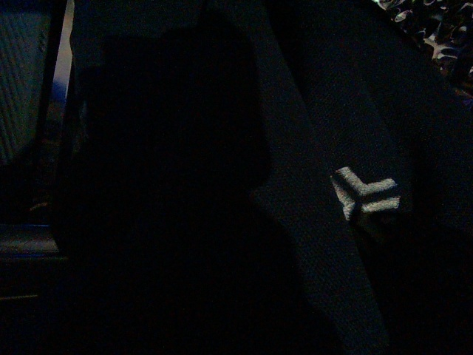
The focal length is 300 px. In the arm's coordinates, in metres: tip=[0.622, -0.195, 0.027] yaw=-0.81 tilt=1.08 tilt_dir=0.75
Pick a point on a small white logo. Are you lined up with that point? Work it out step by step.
Small white logo: at (366, 198)
Where the gripper would land if it went straight down: (266, 235)
Gap right in the picture ≈ 0.027 m
Gap up in the picture ≈ 0.004 m
Picture right, in the arm's axes = (cos(yaw), sin(yaw)) = (cos(-0.81), sin(-0.81)) = (0.689, -0.724)
Picture up, in the arm's axes = (-sin(yaw), cos(yaw)) = (0.724, 0.689)
Move = gap right × picture right + gap up × picture up = 0.027 × (0.689, -0.724) + 0.004 × (0.724, 0.689) = (0.021, -0.017) m
Target = tip + move = (0.622, -0.195) + (0.021, -0.017) = (0.643, -0.212) m
Distance to move = √(0.021² + (-0.017)²) = 0.027 m
Lined up (within 0.02 m)? 0.027 ≥ 0.02, so no
